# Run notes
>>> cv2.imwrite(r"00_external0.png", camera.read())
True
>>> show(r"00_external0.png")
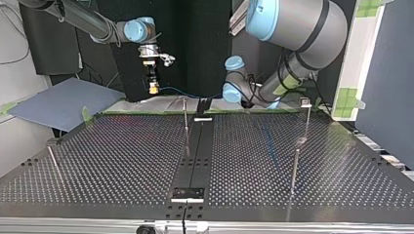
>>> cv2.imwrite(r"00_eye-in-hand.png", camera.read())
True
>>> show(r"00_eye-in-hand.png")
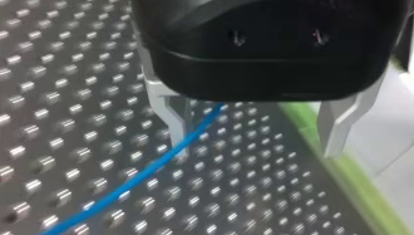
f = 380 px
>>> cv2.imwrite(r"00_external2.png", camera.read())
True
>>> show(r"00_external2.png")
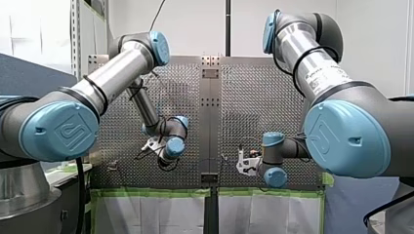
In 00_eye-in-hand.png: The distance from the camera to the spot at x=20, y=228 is 172 millimeters.
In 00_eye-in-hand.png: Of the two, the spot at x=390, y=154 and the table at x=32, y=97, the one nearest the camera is the table at x=32, y=97.
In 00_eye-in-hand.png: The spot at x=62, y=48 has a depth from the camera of 257 millimeters.
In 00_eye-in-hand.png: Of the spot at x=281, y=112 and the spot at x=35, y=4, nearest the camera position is the spot at x=35, y=4.
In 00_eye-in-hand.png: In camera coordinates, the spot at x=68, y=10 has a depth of 282 millimeters.
